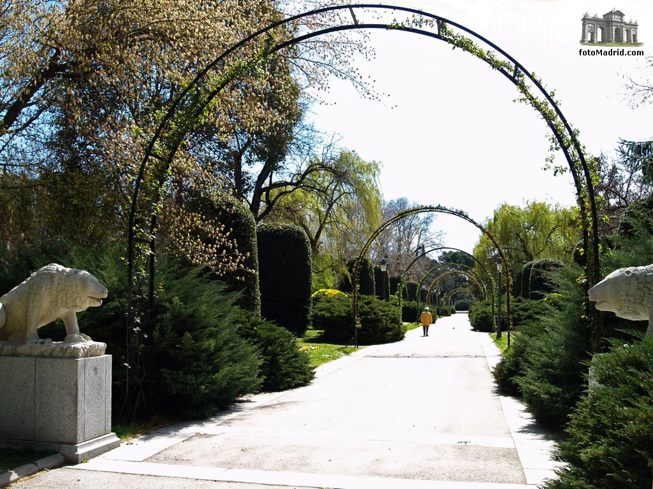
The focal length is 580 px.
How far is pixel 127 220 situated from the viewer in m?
10.8

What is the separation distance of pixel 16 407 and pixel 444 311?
216 ft

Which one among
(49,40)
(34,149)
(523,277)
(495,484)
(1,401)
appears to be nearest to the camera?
(495,484)

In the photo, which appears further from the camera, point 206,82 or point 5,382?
point 206,82

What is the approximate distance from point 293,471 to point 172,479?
1.08 meters

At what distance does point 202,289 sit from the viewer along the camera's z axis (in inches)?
333

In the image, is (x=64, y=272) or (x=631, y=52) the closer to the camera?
(x=64, y=272)

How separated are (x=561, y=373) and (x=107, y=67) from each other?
9.09 m

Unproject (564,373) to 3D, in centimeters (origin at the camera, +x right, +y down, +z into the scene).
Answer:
(298, 162, 726)

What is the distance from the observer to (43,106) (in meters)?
11.0

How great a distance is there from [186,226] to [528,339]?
21.5ft

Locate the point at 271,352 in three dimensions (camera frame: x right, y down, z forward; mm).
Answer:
(-996, 1951, 10453)

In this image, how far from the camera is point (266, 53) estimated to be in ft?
27.3

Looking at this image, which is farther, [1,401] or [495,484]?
[1,401]

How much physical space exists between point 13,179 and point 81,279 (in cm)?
607

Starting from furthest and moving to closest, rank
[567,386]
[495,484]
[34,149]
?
1. [34,149]
2. [567,386]
3. [495,484]

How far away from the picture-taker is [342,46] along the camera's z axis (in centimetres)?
1237

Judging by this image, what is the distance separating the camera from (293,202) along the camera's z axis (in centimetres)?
2647

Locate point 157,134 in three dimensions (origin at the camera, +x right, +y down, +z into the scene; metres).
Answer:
(-2.27, -1.48, 7.77)

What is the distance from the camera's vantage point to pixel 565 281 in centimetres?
802

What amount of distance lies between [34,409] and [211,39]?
24.8 feet

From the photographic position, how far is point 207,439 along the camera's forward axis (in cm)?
668

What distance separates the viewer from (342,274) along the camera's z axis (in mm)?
28969
